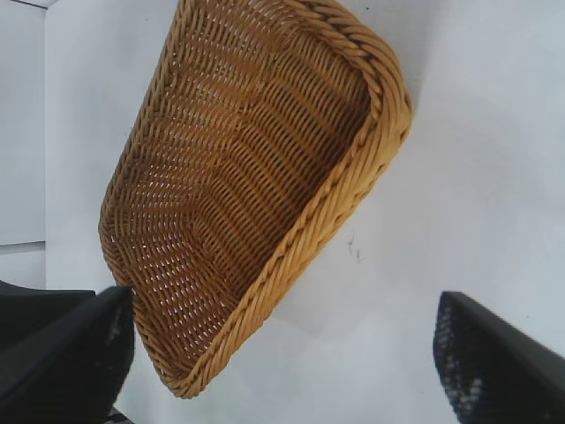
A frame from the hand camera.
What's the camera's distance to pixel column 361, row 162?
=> It's roughly 236 mm from the lens.
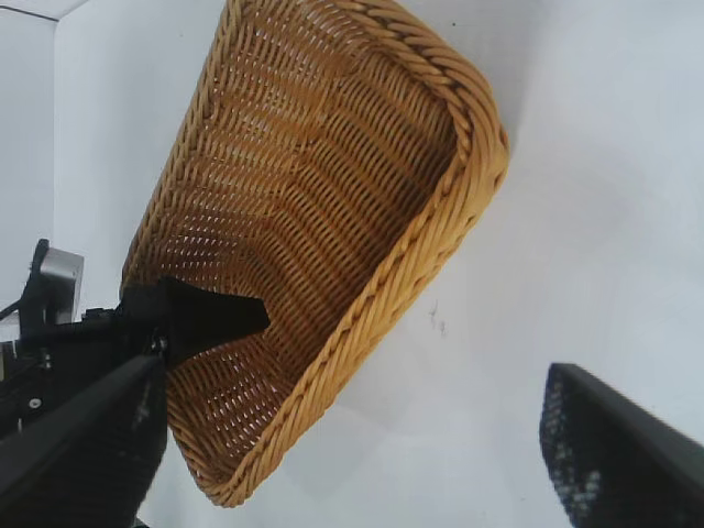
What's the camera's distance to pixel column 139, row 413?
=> It's roughly 104 mm from the lens.
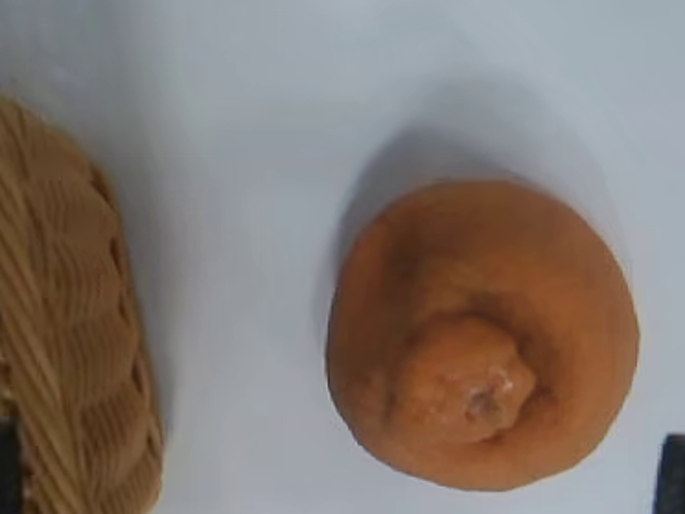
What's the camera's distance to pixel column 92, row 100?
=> It's roughly 310 mm from the lens.
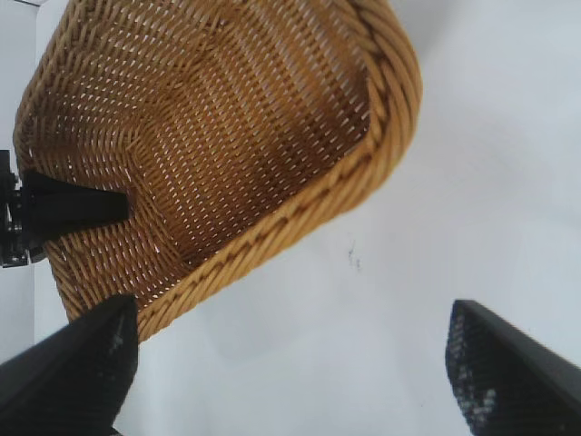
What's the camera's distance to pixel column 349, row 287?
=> It's roughly 317 mm from the lens.
